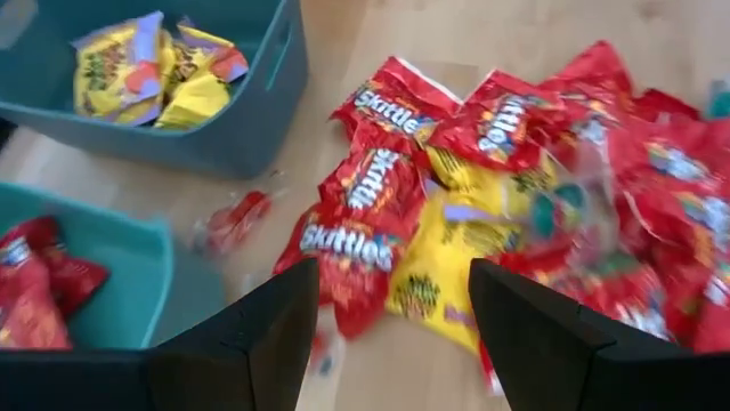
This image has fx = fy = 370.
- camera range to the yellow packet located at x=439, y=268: 20.5 cm
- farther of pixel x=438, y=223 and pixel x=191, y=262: pixel x=438, y=223
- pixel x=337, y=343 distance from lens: 20.8 cm
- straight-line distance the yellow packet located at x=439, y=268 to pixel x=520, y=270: 4.3 cm
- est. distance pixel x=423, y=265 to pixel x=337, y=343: 6.6 cm
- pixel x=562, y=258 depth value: 19.7 cm
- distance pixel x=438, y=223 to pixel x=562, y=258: 6.8 cm
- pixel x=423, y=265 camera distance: 20.6 cm
